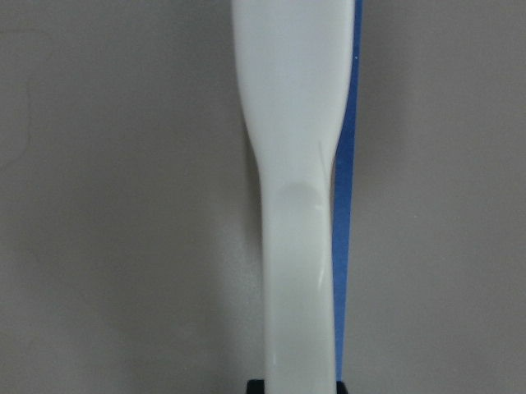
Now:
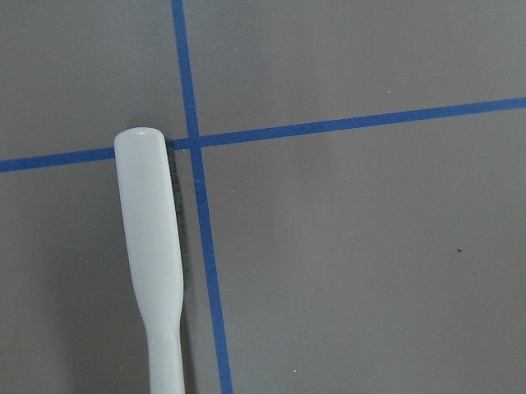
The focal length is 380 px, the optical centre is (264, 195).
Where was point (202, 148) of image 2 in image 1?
out of view
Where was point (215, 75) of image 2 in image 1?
out of view
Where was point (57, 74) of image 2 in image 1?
out of view
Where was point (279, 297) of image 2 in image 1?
[446, 146]
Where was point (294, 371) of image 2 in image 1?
[441, 259]
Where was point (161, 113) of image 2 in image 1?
out of view
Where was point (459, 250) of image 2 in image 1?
out of view
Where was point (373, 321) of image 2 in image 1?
out of view
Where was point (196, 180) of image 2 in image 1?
out of view
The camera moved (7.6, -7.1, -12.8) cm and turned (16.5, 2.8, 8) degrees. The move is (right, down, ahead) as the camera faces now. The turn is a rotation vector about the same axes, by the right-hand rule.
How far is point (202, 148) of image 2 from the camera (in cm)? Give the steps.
Same point in image 1: out of view, so can't triangulate
Estimated depth ~ 34.1 cm
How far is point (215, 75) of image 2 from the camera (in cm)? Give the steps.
Same point in image 1: out of view, so can't triangulate
Estimated depth ~ 34.4 cm
